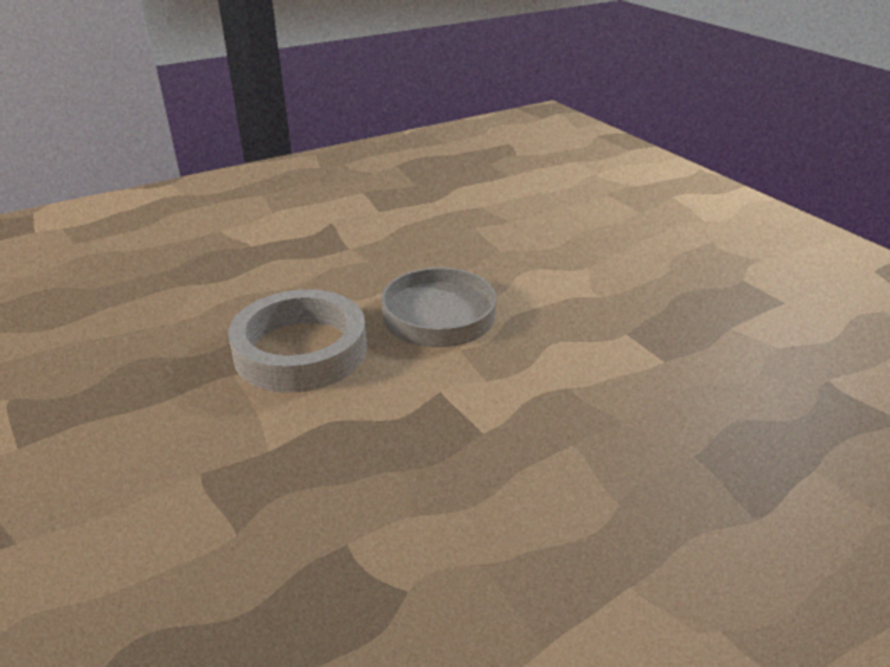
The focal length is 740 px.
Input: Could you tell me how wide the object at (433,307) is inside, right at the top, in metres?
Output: ~0.09 m
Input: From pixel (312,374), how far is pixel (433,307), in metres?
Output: ~0.13 m
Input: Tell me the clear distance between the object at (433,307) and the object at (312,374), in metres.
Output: ~0.02 m
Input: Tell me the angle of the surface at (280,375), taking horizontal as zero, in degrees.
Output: ~90°
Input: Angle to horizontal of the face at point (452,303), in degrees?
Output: ~0°
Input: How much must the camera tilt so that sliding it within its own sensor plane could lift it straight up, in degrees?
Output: ~35°
